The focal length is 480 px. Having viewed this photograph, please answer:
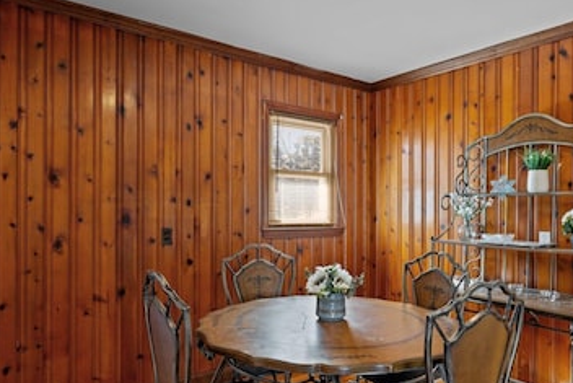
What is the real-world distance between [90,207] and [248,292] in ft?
3.80

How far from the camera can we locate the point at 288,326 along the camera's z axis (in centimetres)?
227

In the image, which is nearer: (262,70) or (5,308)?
(5,308)

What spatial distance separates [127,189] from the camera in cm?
328

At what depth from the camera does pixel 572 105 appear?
10.3 ft

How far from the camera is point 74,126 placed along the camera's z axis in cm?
310

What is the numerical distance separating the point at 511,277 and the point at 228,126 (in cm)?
242

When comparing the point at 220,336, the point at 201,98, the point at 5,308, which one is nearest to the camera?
the point at 220,336

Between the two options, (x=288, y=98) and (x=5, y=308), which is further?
(x=288, y=98)

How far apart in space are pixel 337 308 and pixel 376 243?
2.33 meters

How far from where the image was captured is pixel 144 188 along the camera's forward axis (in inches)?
132

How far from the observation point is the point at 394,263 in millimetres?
4400

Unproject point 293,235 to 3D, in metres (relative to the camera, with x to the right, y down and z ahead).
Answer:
(0.07, 0.38, 4.12)

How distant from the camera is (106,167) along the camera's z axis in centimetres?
320

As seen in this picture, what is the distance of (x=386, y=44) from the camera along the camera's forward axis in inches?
144

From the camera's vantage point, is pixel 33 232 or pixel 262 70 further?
pixel 262 70

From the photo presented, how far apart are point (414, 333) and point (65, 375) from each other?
2.20 metres

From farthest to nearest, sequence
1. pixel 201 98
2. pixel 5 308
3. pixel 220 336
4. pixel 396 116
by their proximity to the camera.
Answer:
pixel 396 116 > pixel 201 98 > pixel 5 308 > pixel 220 336

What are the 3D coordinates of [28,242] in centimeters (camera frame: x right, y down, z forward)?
(-153, 30, 292)

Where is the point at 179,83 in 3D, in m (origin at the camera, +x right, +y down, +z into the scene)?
(-0.77, -0.77, 3.54)

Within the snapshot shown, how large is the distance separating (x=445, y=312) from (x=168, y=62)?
268cm

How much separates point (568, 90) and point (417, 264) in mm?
1810

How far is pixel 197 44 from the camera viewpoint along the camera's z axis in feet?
11.8
